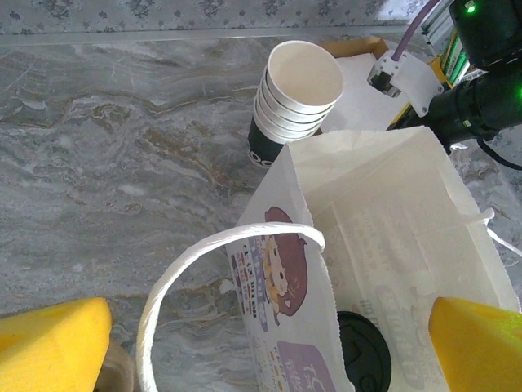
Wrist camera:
[request] Looking at a transparency of this image from its reverse side, is the takeout coffee seen at 364,356 to the left or right?
[reply] Left.
[request] Relative to the white paper bag seen at 383,205, is steering to the left a move away from or toward it?
[reply] Away from.
